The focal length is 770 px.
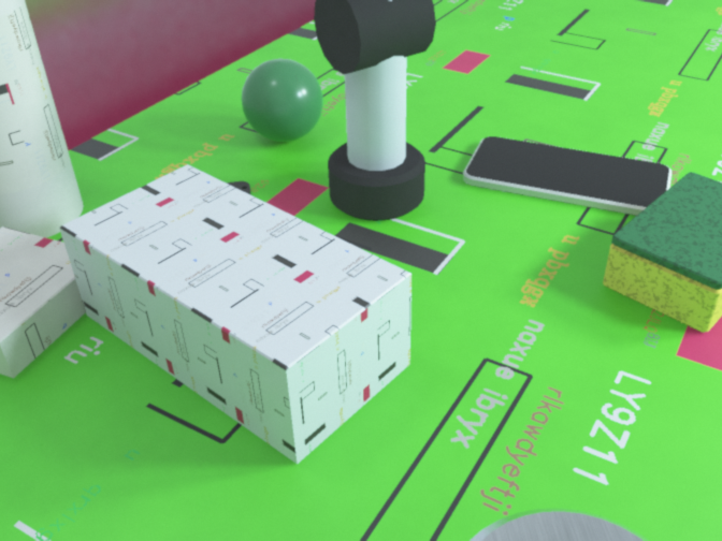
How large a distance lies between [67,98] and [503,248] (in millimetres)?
583

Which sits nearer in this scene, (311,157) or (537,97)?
(311,157)

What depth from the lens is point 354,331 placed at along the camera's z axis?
37.4 centimetres

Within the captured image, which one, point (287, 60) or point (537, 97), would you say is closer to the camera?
point (287, 60)

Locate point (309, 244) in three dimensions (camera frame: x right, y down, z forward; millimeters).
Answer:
(-27, -14, 418)

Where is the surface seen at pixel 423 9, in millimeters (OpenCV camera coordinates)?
(40, -165, 483)

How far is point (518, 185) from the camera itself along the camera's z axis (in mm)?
573

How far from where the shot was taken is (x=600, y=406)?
40.6 cm

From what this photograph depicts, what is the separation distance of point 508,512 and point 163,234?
0.232 metres

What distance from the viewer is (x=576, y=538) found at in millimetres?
221

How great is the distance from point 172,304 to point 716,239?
1.045 feet

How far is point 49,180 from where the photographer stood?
1.739ft

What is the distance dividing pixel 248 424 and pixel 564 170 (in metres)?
0.327

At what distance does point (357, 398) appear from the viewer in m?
0.403

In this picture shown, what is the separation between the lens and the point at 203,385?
411 millimetres

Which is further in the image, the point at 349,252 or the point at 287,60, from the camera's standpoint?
the point at 287,60

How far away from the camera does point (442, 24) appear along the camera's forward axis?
869 millimetres

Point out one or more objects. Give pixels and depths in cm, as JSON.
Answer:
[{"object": "box", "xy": [244, 304], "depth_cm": 37.9}, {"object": "sponge", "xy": [695, 249], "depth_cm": 45.0}, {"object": "phone", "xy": [566, 175], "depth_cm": 58.2}]
